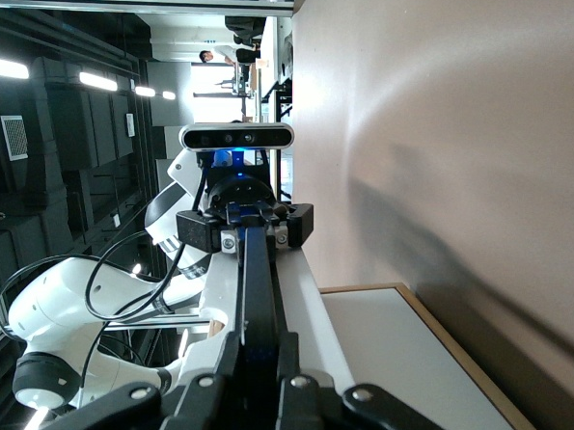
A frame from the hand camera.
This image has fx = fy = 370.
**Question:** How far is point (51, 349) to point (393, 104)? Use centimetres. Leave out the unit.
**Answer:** 58.3

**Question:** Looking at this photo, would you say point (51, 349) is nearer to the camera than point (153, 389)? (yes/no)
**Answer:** no

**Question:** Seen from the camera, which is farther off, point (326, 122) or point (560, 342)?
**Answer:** point (326, 122)

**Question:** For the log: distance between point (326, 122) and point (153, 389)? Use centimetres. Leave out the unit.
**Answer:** 77.8

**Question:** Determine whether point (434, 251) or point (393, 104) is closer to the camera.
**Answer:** point (434, 251)

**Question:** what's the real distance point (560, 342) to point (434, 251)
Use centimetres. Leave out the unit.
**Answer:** 15.5

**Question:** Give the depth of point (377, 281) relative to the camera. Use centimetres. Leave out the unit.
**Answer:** 53.7

